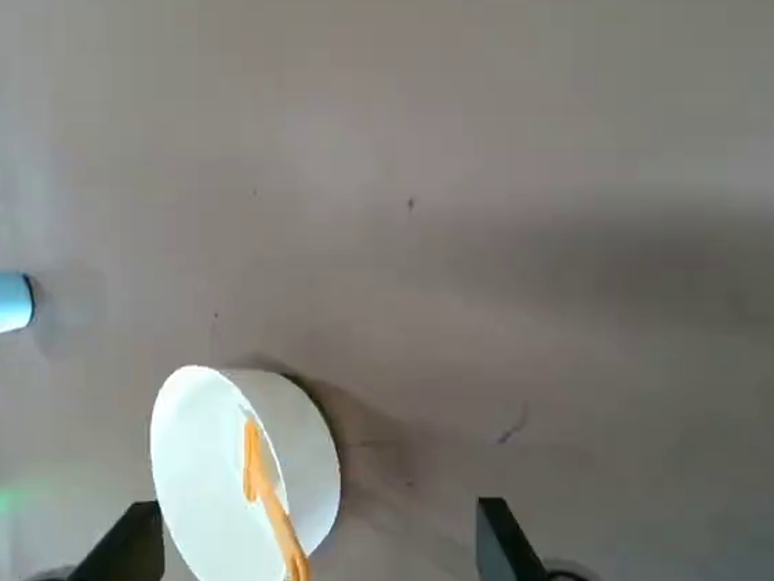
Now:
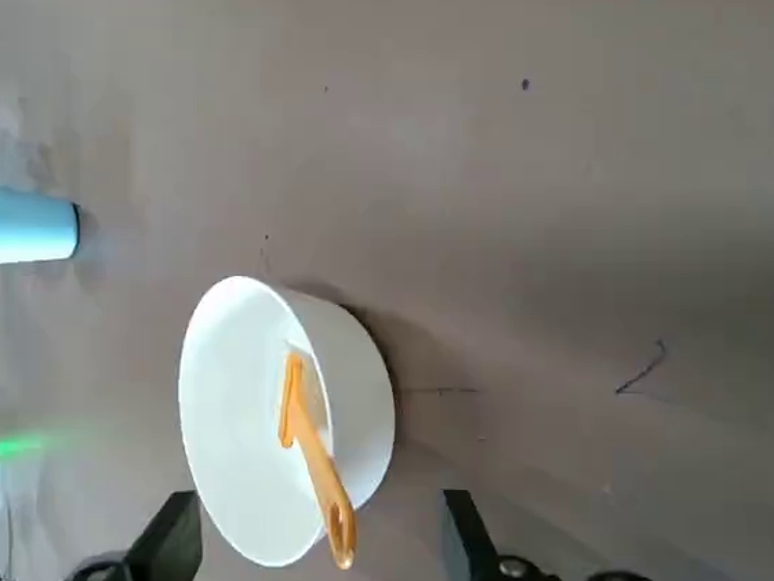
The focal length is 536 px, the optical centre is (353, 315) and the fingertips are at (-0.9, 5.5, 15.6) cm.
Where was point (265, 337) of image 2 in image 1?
[223, 411]
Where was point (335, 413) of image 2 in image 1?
[288, 477]
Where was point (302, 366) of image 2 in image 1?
[257, 434]
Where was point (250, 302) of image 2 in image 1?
[206, 387]
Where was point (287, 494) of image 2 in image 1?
[255, 544]
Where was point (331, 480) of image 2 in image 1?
[288, 533]
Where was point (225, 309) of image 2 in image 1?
[184, 393]
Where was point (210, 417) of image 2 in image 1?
[181, 480]
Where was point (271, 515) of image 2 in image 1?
[241, 563]
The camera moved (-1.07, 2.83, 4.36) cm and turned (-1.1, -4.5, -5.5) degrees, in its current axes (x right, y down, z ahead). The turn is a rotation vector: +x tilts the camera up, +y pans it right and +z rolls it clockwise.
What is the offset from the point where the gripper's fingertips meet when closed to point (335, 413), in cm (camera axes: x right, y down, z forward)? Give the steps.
Same point in image 1: (288, 477)
Lens distortion: small
Without the rotation = (288, 477) rotated by (1.1, 4.5, 5.5) degrees = (316, 460)
Parallax in y = 460 − 413 = 47 px
Pixels from centre = 460 − 315 = 145 px
Depth = (focal length × move down − pixels from centre × move ahead) ÷ parallax = (536 × 2.83 − 145 × 4.36) ÷ 47 = (1516.88 − 632.2) ÷ 47 = 884.68 ÷ 47 = 18.8 cm
Right of the camera = (x − centre x) × depth ÷ focal length = (335 − 353) × 18.8 ÷ 536 = -0.6 cm
Down from the camera = (y − centre y) × depth ÷ focal length = (413 − 315) × 18.8 ÷ 536 = 3.4 cm
From the fingertips = (right, down, depth) − fingertips = (-0.6, 3.4, 18.8) − (-0.9, 5.5, 15.6) = (0.3, -2.1, 3.2) cm
Is that point where the fingertips would close? no
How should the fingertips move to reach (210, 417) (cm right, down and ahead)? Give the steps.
Same point in image 1: (181, 480)
Lens distortion: small
Without the rotation = (181, 480) rotated by (1.1, 4.5, 5.5) degrees = (213, 450)
Parallax in y = 450 − 417 = 33 px
Pixels from centre = 450 − 315 = 135 px
Depth = (focal length × move down − pixels from centre × move ahead) ÷ parallax = (536 × 2.83 − 135 × 4.36) ÷ 33 = (1516.88 − 588.6) ÷ 33 = 928.28 ÷ 33 = 28.1 cm
Right of the camera = (x − centre x) × depth ÷ focal length = (210 − 353) × 28.1 ÷ 536 = -7.5 cm
Down from the camera = (y − centre y) × depth ÷ focal length = (417 − 315) × 28.1 ÷ 536 = 5.3 cm
From the fingertips = (right, down, depth) − fingertips = (-7.5, 5.3, 28.1) − (-0.9, 5.5, 15.6) = (-6.6, -0.2, 12.5) cm
Is that point where the fingertips would close? no
